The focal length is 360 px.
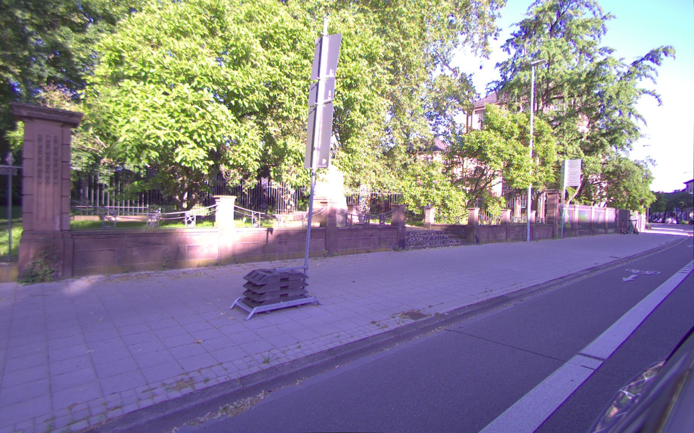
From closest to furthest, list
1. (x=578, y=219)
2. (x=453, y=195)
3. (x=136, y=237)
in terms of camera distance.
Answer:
(x=136, y=237) → (x=453, y=195) → (x=578, y=219)

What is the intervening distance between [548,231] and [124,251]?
2064cm

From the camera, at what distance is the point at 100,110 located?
6.03 metres

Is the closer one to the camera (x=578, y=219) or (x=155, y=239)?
(x=155, y=239)

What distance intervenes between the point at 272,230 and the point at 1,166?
4894mm

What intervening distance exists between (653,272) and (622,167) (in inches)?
1078

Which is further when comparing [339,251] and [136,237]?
[339,251]

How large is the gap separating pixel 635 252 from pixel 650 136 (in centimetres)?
2446

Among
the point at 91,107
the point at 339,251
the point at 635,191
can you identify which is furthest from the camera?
the point at 635,191

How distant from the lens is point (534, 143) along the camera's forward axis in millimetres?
19854

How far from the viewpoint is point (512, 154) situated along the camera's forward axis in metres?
17.1

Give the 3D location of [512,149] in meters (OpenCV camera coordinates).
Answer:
(8.05, -2.88, 16.96)

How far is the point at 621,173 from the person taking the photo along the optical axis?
118ft

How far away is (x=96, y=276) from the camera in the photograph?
6.26 m

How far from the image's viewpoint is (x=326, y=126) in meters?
5.17

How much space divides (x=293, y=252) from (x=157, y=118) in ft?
14.8

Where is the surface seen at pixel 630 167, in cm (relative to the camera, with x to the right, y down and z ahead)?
(2390, -354, 2977)

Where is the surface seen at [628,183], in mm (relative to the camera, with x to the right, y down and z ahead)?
(26759, -2634, 33547)

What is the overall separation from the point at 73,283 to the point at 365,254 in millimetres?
6647

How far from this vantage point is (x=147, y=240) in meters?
6.89

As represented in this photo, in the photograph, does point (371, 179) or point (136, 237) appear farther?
point (371, 179)

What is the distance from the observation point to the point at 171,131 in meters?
5.79

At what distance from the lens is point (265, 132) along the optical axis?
11.2 meters
